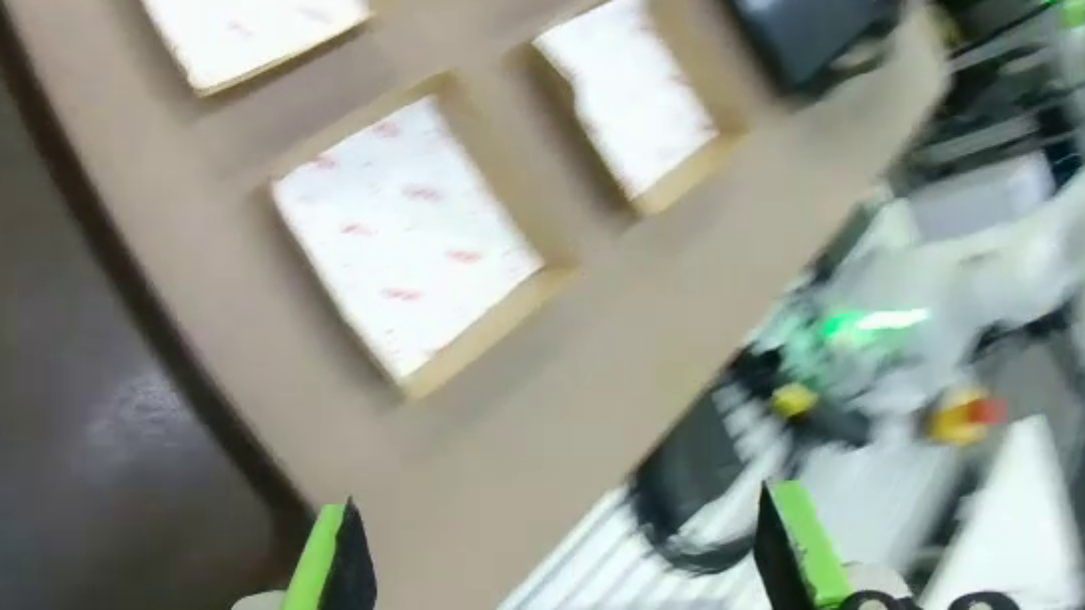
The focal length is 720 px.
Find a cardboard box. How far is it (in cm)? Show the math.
Pixel: (679, 144)
Endpoints: (586, 2), (709, 175)
Size in pixels = √((709 - 586)² + (175 - 2)²) = 212 px
Real size ≈ 15.5 cm
Distance = focal length · real size / size in pixels = 720 · 15.5 / 212 = 52.6 cm
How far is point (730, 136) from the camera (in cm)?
55.0
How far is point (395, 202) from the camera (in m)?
0.41
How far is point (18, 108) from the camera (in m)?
0.29
